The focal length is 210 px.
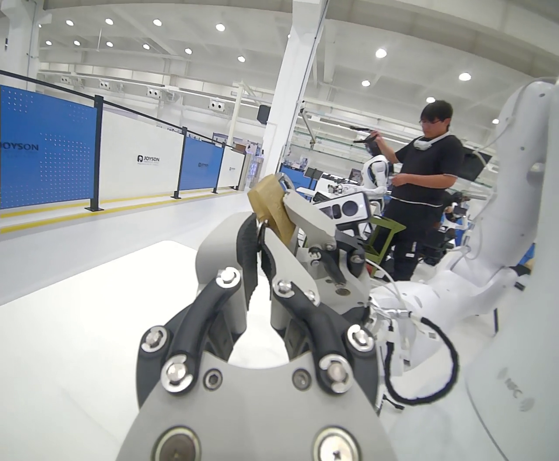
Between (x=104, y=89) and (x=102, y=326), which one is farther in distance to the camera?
(x=104, y=89)

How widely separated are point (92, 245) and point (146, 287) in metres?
1.54

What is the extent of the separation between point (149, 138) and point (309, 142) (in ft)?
15.96

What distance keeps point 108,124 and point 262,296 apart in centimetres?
257.7

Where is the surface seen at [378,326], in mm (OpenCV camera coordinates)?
(113, 93, 202)

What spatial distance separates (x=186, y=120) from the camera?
19.632 feet

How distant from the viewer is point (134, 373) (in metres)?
0.32

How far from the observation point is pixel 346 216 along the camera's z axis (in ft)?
0.76

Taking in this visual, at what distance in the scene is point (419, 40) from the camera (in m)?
3.37

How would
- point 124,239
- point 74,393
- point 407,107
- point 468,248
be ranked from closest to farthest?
point 74,393
point 468,248
point 124,239
point 407,107

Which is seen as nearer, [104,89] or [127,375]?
[127,375]

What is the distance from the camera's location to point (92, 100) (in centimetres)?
188.0

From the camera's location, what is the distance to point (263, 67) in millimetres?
5527

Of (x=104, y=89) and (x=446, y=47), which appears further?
(x=104, y=89)

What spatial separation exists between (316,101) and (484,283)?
265.06 inches

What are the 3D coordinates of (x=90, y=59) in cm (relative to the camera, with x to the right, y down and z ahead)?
(-503.5, -502.9, 546.5)

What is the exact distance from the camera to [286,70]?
372.9 centimetres

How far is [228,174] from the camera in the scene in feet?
17.12

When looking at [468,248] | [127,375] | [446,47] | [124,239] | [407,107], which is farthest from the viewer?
[407,107]

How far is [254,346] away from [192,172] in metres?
3.89

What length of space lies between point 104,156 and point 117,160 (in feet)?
0.55

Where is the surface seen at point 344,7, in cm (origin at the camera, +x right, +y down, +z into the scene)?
(137.4, -384.9, 325.5)

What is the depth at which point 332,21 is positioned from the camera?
356.1 cm
